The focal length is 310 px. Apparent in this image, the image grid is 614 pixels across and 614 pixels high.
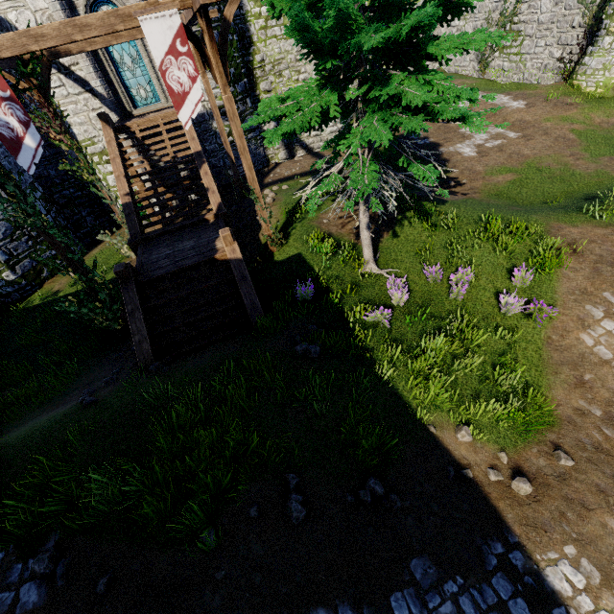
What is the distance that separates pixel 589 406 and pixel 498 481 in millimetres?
2742

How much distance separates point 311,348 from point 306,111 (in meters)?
5.01

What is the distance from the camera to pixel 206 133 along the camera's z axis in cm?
1642

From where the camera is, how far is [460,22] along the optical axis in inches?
998

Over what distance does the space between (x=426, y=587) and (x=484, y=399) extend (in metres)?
3.61

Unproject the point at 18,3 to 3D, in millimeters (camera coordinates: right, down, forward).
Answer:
(-11085, -11676, 11805)

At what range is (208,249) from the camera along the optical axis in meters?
9.45

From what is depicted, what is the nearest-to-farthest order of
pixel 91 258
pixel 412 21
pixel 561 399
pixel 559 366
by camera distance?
pixel 412 21
pixel 561 399
pixel 559 366
pixel 91 258

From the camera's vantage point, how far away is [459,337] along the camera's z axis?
24.8 feet

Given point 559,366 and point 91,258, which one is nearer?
point 559,366

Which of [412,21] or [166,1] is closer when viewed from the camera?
[412,21]

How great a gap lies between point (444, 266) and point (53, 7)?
17500 millimetres

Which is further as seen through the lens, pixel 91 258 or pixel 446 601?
pixel 91 258

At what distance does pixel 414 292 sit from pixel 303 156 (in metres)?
13.6

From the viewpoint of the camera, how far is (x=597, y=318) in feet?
24.0

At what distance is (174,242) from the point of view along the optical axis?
33.7ft

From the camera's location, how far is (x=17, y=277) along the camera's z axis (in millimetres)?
14117

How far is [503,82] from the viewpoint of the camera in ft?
77.9

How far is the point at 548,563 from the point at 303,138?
71.7 ft

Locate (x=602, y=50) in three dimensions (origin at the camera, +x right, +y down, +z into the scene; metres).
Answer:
(16.16, -14.02, 16.77)

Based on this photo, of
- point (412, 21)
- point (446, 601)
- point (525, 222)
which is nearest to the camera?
point (446, 601)

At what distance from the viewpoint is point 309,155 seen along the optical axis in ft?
61.6

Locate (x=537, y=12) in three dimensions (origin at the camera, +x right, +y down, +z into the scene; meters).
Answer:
(15.03, -19.16, 20.00)
